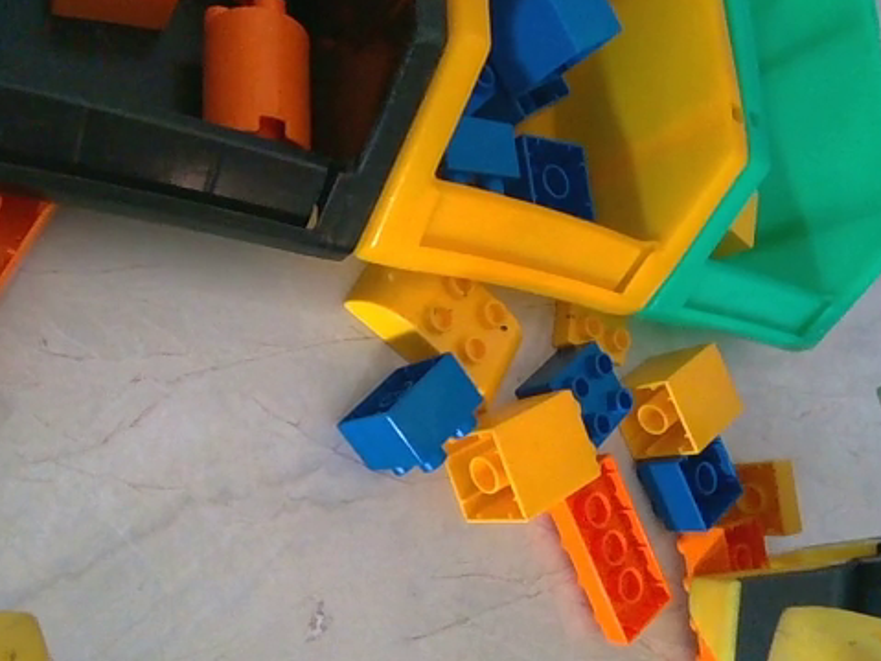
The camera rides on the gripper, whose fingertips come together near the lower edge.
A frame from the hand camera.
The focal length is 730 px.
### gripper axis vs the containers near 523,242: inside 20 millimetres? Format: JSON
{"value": false}

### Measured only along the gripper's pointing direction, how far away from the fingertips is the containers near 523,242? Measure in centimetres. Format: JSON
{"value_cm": 15.7}

